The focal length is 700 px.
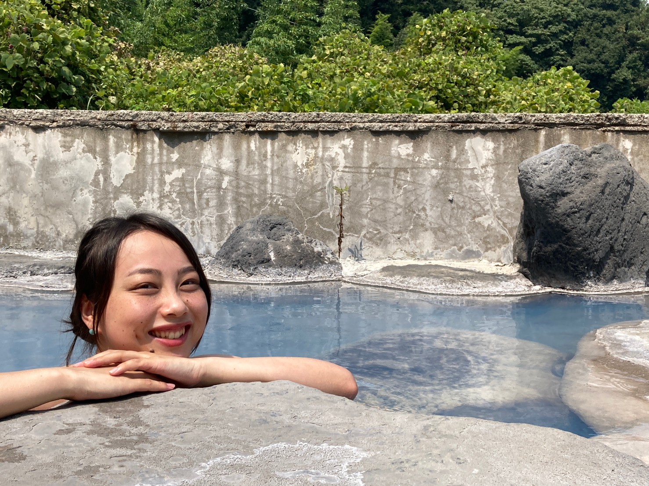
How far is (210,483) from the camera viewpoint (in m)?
1.14

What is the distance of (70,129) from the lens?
7395mm

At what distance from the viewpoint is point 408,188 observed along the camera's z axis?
7.35 m

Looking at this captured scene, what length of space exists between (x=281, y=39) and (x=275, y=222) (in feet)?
46.0

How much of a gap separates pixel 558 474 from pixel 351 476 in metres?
0.35

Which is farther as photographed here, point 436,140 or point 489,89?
point 489,89

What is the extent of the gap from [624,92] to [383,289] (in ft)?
116

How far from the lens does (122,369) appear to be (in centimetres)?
161

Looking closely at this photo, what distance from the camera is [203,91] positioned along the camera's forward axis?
8070 millimetres

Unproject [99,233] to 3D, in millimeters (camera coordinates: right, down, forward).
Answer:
(-628, -28, 1951)

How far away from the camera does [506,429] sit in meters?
1.41

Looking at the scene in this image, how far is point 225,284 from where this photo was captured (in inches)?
255

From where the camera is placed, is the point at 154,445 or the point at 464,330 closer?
the point at 154,445

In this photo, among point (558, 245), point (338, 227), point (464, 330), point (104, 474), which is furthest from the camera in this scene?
point (338, 227)

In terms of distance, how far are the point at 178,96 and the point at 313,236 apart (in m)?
2.36

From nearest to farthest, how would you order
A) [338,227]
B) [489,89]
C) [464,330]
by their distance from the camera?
1. [464,330]
2. [338,227]
3. [489,89]

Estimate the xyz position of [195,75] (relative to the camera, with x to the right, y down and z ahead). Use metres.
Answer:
(-1.74, -2.25, 9.42)

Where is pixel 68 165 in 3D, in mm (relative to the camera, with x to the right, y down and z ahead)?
(-2718, -827, 7434)

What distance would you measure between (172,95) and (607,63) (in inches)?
1347

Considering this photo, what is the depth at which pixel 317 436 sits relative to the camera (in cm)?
136

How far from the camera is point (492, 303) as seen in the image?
5.99m

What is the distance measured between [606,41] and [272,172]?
34.9 meters
